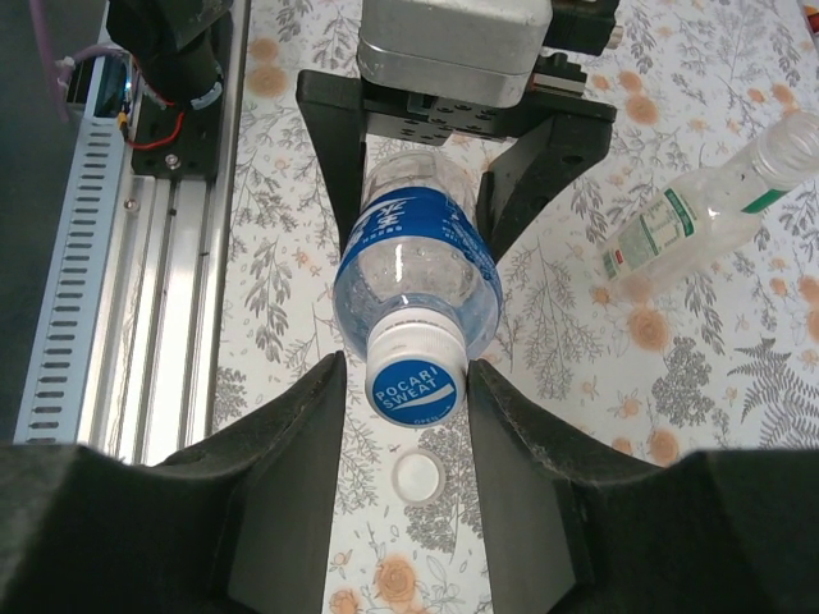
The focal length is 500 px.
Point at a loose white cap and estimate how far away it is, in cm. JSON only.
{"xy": [419, 477], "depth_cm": 38.8}
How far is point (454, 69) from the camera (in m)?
0.118
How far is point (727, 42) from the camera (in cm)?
62.6
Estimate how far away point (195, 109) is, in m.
0.454
